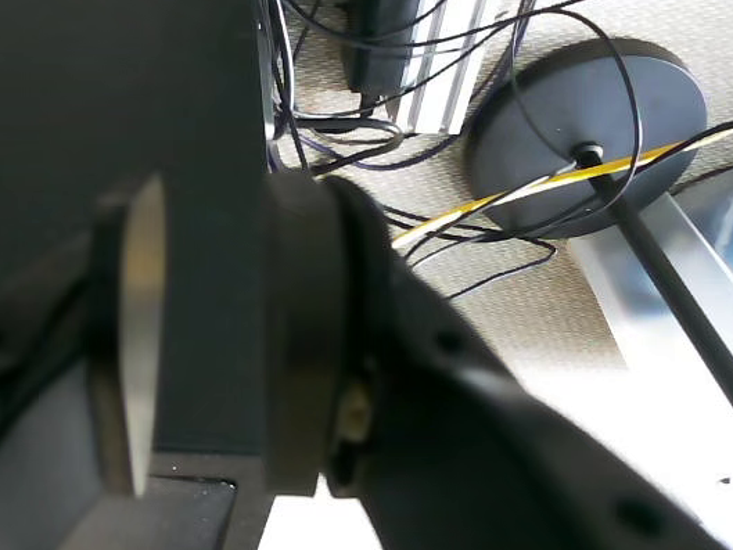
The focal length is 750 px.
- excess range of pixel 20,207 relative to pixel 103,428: 187 millimetres.
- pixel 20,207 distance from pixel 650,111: 634 millimetres.
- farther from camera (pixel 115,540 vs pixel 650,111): Pixel 650,111.
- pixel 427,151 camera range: 770 millimetres.
